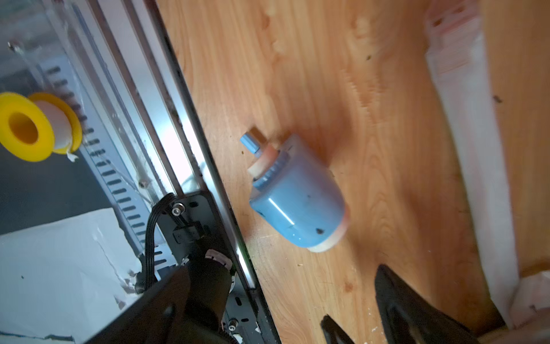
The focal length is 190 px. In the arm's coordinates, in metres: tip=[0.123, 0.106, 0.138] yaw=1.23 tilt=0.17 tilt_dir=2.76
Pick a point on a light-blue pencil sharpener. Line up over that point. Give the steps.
Light-blue pencil sharpener: at (296, 197)
Going straight down, the gripper lands at: (277, 226)
Error right in the picture ~ 0.012 m
Error up in the picture ~ 0.020 m
Picture right, in the arm's axes = (cos(yaw), sin(yaw)) = (cos(1.23), sin(1.23)) = (0.334, 0.942)
Picture up, in the arm's axes = (-sin(yaw), cos(yaw)) = (-0.942, 0.334)
Move = error right * picture right + error up * picture up = 0.012 * (0.334, 0.942) + 0.020 * (-0.942, 0.334) = (-0.015, 0.018) m
New position = tip + move = (0.123, 0.106) + (-0.015, 0.018) = (0.108, 0.124) m
Distance to move = sqrt((-0.015)**2 + 0.018**2) = 0.023 m
Lined up to begin with (within 0.02 m)? 0.023 >= 0.02, so no
